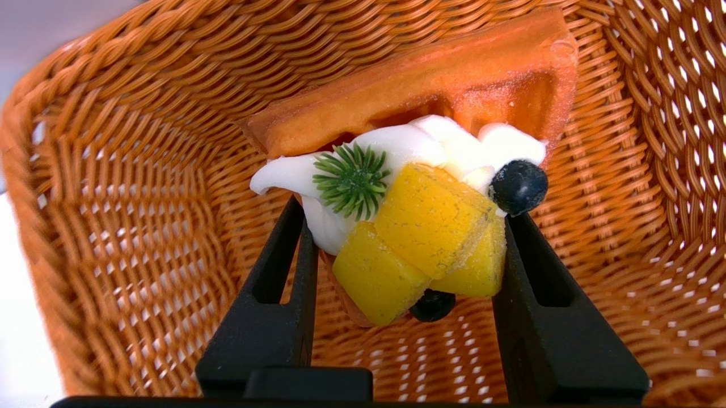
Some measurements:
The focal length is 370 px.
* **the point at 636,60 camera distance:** 16.4 cm
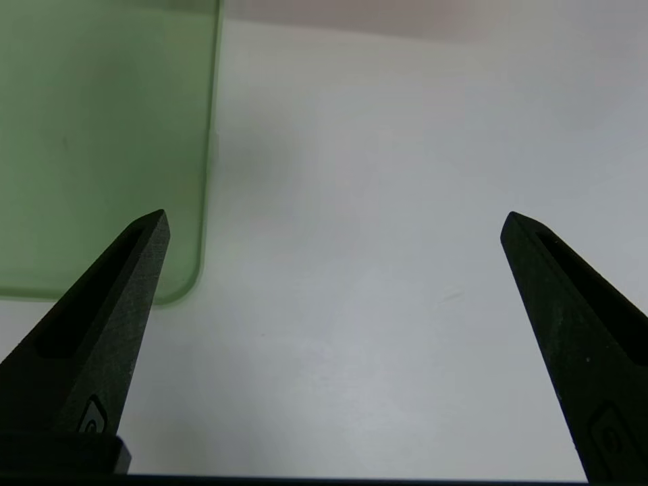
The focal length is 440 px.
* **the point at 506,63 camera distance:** 37.1 cm
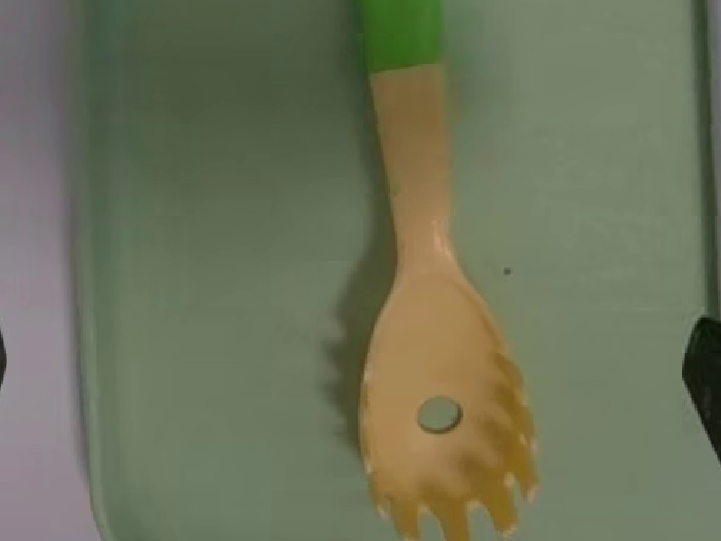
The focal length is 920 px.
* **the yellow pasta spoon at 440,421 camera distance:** 20.4 cm
